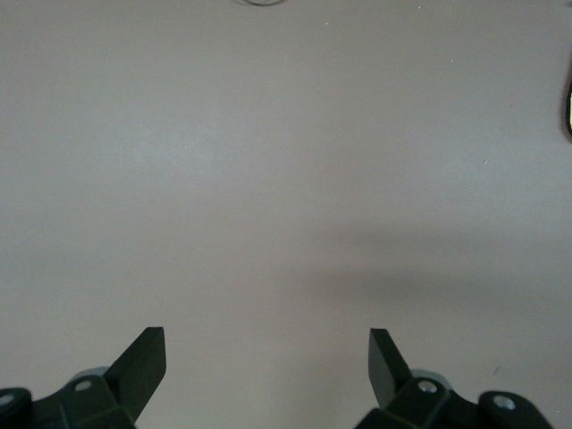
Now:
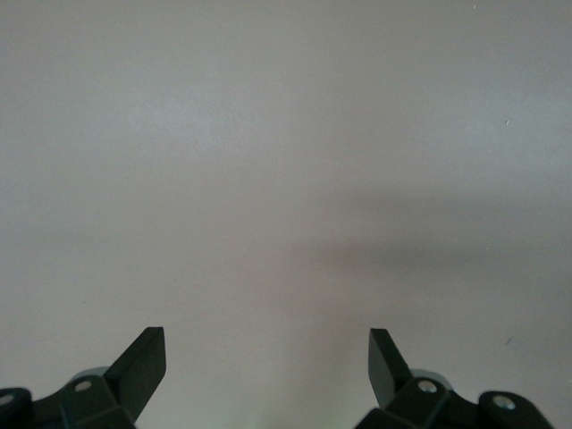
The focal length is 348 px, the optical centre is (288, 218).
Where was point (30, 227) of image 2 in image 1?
[32, 254]
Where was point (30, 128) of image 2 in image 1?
[40, 159]
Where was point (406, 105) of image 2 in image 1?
[393, 145]
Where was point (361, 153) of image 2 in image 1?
[352, 187]
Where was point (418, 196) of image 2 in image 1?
[406, 228]
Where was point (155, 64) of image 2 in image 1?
[162, 104]
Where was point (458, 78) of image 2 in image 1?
[439, 121]
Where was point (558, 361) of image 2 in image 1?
[544, 390]
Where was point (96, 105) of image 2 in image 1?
[105, 140]
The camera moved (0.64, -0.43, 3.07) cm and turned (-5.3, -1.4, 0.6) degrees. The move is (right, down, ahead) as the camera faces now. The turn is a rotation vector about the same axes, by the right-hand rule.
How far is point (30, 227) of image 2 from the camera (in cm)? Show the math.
In image 1: (32, 254)
Lens distortion: small
Without the rotation = (32, 254) rotated by (5.3, 1.4, -0.6) degrees = (46, 224)
Shift in x = 46 - 30 = 16 px
Pixels from centre = 46 - 288 = -242 px
Depth = (focal length · move right - pixels from centre · move ahead) / shift = (348 · 0.64 - (-242) · 3.07) / 16 = (222.72 - (-742.94)) / 16 = 965.66 / 16 = 60.4 cm
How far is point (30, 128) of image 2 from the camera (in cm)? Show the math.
In image 1: (40, 159)
Lens distortion: small
Without the rotation = (40, 159) rotated by (5.3, 1.4, -0.6) degrees = (47, 129)
Shift in x = 47 - 30 = 17 px
Pixels from centre = 47 - 288 = -241 px
Depth = (focal length · move right - pixels from centre · move ahead) / shift = (348 · 0.64 - (-241) · 3.07) / 17 = (222.72 - (-739.87)) / 17 = 962.59 / 17 = 56.6 cm
